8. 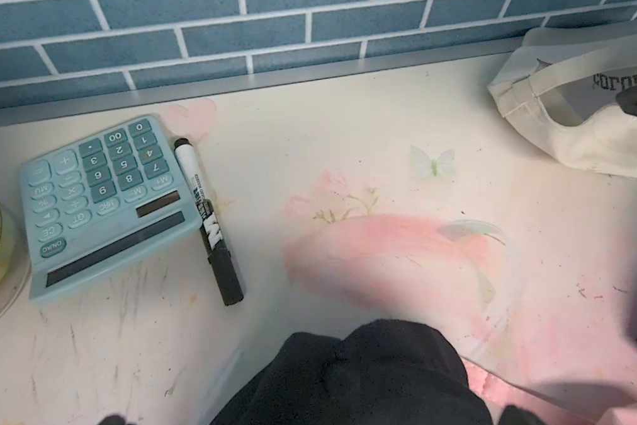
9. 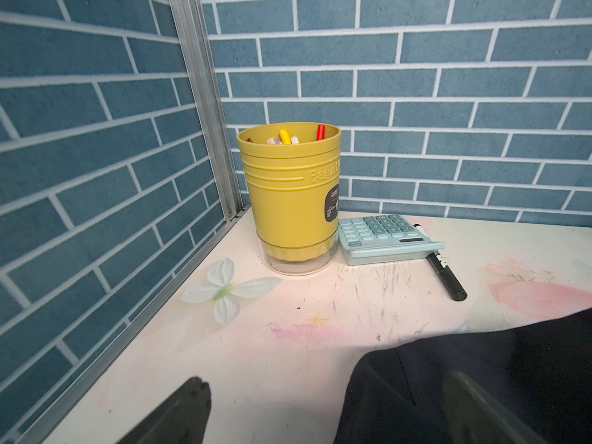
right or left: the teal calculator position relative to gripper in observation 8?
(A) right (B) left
(B) left
